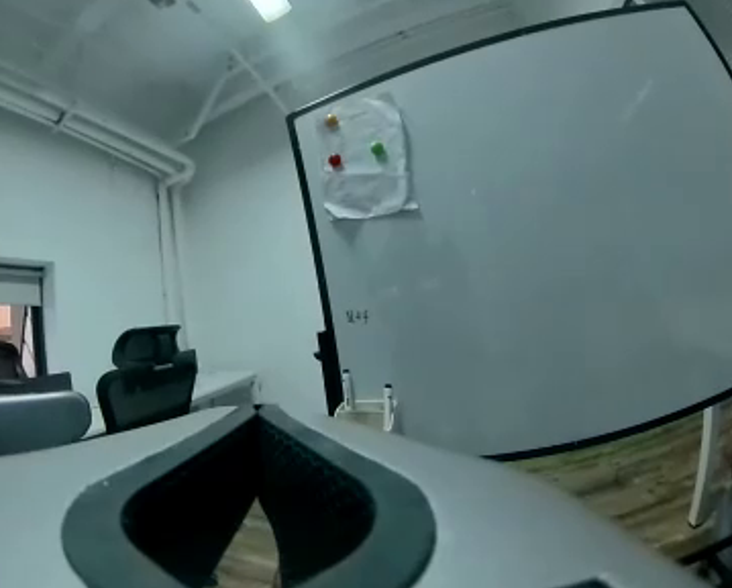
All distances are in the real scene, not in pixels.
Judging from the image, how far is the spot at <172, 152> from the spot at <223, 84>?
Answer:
about 0.84 metres
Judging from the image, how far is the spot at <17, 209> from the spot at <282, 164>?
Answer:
about 2.21 metres
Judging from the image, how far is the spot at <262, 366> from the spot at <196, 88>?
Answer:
about 2.78 metres
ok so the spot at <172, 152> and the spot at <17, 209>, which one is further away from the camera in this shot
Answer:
the spot at <172, 152>
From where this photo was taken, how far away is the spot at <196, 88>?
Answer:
about 2.31 metres
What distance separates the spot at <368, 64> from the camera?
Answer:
about 2.42 metres
